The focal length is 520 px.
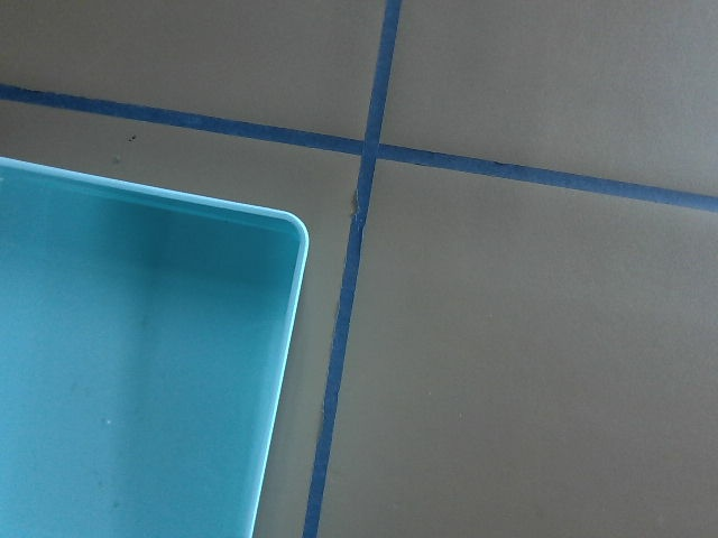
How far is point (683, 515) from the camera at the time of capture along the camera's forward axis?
1.219 ft

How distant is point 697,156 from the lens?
0.359 m

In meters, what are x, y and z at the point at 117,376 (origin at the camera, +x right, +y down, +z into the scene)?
(-0.168, 0.075, 0.358)

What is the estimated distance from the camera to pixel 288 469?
0.365 m

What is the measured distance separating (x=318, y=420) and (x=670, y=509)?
0.261 meters

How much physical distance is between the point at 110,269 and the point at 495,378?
0.908 feet

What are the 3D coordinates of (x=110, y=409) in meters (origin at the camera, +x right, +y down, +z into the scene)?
(-0.173, 0.099, 0.359)

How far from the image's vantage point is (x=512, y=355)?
1.194 feet

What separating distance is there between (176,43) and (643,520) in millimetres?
468

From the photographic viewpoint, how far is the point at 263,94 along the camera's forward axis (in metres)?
0.353

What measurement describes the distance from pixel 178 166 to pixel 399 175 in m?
0.151

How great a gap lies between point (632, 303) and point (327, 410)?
22.7 cm

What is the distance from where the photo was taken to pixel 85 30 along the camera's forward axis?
34.9 cm

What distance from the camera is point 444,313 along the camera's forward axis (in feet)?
1.187

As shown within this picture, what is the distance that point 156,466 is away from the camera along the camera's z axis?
36.2 centimetres

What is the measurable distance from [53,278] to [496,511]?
350 mm

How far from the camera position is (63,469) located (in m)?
0.361

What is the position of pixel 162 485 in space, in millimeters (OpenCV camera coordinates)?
(-139, 153, 362)
